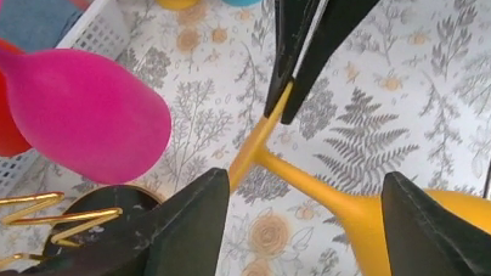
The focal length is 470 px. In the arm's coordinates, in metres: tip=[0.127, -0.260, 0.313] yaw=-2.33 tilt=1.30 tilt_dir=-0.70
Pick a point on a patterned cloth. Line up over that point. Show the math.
Patterned cloth: at (411, 91)
Where the gripper would land: (330, 224)
Offset right in the picture ≈ 0.054 m
Offset up in the picture ≈ 0.177 m
Picture right, in the arm's axes = (cos(yaw), sin(yaw)) = (cos(-2.33), sin(-2.33)) = (-0.688, -0.725)
Picture up, in the arm's axes = (-sin(yaw), cos(yaw)) = (0.725, -0.688)
Move = offset right × picture right + offset up × picture up = 0.054 × (-0.688, -0.725) + 0.177 × (0.725, -0.688) = (0.091, -0.161) m
Goal = tip + move = (0.127, -0.260) + (0.091, -0.161) = (0.218, -0.421) m
Distance to move = √(0.091² + (-0.161)²) = 0.185 m
Lined up already (within 0.02 m)? 0.185 ≥ 0.02, so no
